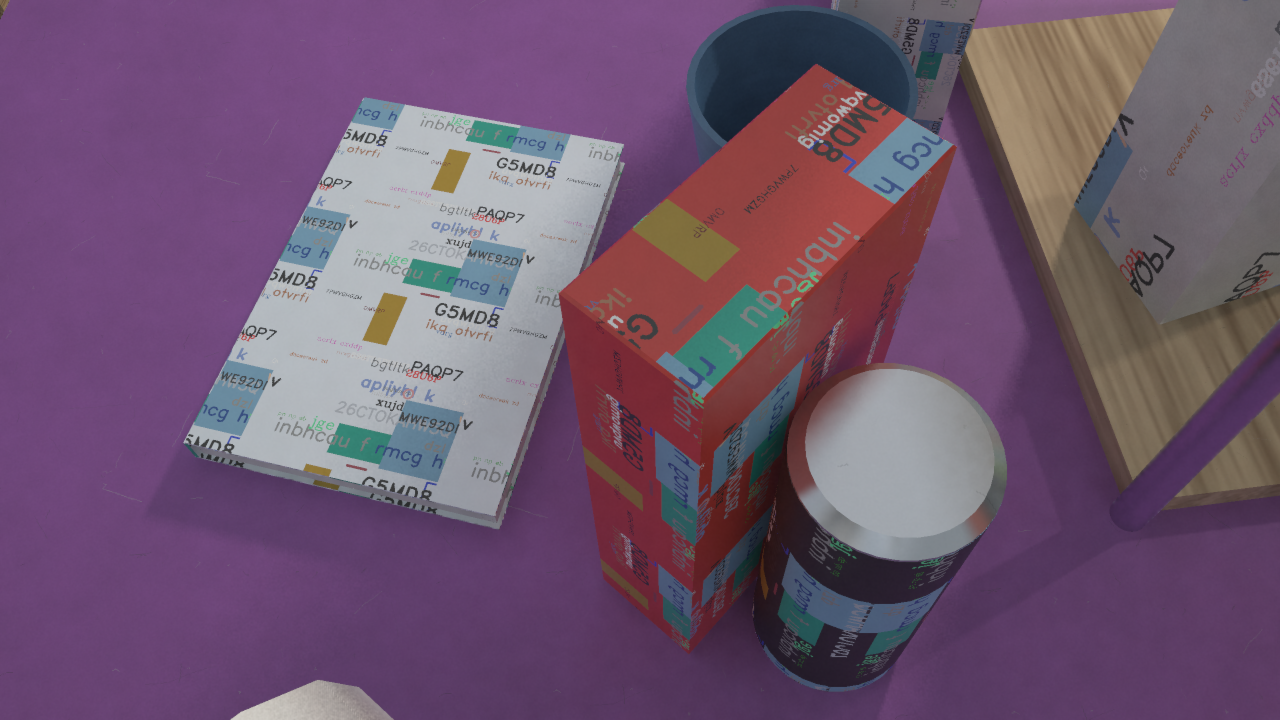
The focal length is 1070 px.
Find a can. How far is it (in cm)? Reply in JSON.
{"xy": [872, 520], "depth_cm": 24.9}
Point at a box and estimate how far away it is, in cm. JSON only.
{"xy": [739, 334], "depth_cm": 21.8}
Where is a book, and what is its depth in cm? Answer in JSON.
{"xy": [415, 313], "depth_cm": 42.6}
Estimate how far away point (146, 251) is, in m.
0.461
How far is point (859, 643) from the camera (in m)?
0.307
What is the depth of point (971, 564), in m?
0.382
